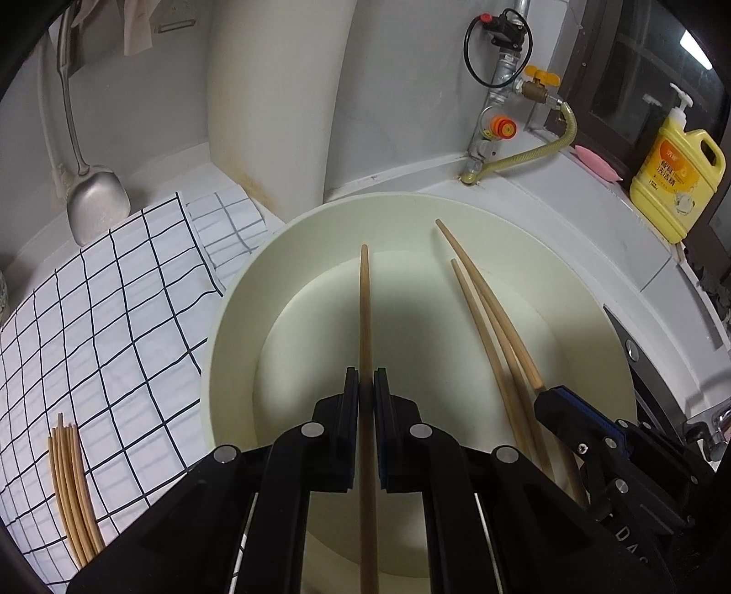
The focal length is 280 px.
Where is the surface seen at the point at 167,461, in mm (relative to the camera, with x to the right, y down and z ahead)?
(-140, 110, 138)

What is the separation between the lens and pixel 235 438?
115 millimetres

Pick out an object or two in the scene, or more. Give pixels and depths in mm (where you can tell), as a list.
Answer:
- yellow detergent bottle (675, 178)
- pink sponge (594, 160)
- checked cloth (100, 320)
- metal ladle (93, 201)
- large cream basin (238, 320): 142 mm

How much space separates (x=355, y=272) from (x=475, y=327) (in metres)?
0.109

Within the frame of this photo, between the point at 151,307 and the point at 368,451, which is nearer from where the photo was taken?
the point at 368,451

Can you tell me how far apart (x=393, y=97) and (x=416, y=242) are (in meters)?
0.163

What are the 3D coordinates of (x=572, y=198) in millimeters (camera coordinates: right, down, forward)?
(333, -172, 335)

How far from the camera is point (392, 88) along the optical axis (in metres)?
0.222

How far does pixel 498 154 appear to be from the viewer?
14.31 inches

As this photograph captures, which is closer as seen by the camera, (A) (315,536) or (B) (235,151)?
(A) (315,536)

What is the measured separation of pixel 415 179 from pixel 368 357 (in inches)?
11.85

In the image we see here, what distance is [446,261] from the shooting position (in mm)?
256

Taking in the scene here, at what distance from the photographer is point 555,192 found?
354mm

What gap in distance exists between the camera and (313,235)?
191mm

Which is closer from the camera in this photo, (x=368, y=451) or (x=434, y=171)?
(x=368, y=451)

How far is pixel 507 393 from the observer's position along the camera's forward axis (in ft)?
0.603

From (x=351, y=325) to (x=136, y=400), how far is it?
7.32 inches

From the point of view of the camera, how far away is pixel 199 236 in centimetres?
25.9
